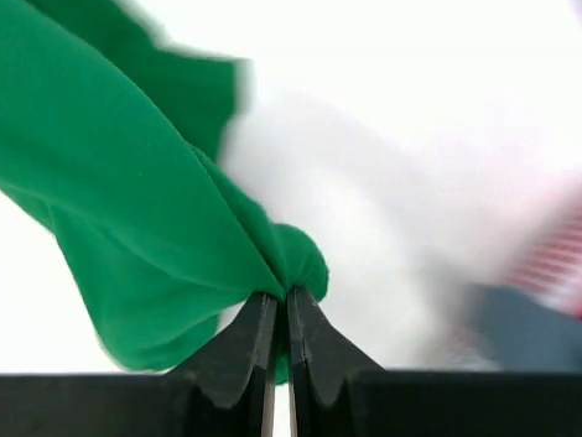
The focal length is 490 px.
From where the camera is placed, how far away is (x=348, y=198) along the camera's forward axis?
1.211ft

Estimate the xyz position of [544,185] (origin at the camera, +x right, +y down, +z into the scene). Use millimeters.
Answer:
(206, -27, 398)

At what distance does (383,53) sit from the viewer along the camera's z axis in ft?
1.129

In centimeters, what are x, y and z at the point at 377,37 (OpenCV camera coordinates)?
(6.0, -12.6, 34.0)

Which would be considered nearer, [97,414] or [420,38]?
[97,414]

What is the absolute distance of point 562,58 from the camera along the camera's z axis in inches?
14.63

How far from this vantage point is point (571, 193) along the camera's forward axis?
40.5 cm

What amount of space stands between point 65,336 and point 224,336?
0.309m

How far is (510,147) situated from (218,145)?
227mm

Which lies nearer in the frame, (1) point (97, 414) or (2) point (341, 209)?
(1) point (97, 414)

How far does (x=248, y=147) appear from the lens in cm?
34.4

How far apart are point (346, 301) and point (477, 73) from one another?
0.199 m

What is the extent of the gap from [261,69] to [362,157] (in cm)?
9.6

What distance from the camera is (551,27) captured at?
36.3 cm

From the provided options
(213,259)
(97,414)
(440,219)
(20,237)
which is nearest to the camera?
(97,414)

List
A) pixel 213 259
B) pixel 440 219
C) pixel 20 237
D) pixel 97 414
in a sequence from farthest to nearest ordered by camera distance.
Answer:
pixel 440 219 → pixel 20 237 → pixel 213 259 → pixel 97 414

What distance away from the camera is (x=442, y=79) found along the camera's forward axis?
1.173 feet

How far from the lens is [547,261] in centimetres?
40.0

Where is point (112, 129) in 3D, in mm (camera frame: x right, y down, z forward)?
(-61, -30, 165)

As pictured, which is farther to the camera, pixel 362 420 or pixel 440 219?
pixel 440 219

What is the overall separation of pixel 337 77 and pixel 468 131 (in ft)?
0.367

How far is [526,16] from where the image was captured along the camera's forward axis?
357mm

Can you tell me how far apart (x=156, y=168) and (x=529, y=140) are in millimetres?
325
